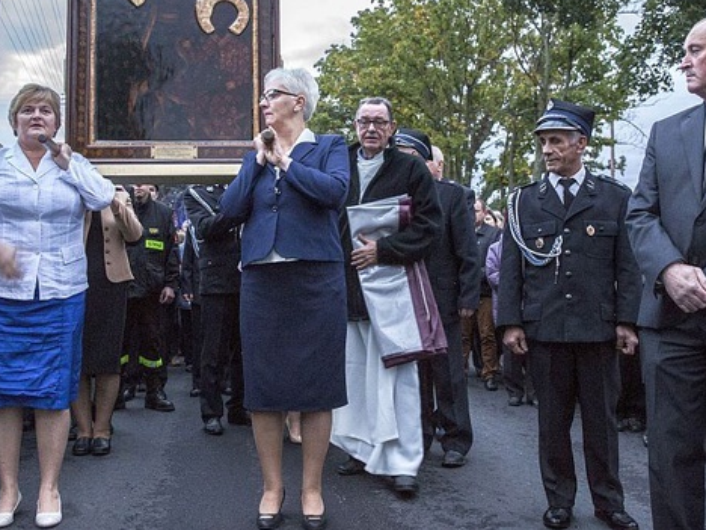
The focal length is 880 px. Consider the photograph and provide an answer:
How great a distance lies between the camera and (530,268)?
15.3 ft

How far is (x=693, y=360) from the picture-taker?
3.58 meters

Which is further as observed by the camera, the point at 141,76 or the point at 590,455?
the point at 141,76

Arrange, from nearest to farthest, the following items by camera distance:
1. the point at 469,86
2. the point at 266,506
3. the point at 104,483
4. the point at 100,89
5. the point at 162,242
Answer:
the point at 266,506, the point at 104,483, the point at 100,89, the point at 162,242, the point at 469,86

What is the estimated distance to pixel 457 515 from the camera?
15.0 feet

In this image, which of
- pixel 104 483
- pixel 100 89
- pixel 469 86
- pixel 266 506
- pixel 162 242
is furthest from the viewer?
pixel 469 86

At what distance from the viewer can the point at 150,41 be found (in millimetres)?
6283

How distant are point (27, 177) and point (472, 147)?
27898 mm

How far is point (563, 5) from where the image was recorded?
597 inches

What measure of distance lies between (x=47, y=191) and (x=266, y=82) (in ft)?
3.92

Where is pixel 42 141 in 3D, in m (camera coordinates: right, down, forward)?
(-1.50, -0.60, 4.20)

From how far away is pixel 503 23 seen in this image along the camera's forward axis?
2935cm

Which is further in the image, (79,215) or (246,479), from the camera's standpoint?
(246,479)

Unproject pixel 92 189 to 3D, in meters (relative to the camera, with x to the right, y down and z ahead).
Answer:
(-1.30, -0.38, 4.37)

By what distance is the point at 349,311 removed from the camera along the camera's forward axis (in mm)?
5222

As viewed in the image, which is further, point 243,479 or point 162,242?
point 162,242

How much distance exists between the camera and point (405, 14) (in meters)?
30.3

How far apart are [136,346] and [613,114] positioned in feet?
79.0

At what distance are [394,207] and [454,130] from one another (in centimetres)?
2656

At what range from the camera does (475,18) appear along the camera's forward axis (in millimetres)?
29600

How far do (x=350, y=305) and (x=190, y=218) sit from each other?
2794 mm

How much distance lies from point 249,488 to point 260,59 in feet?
10.1

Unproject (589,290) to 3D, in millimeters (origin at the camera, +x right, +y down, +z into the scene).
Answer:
(1167, 125, 4441)
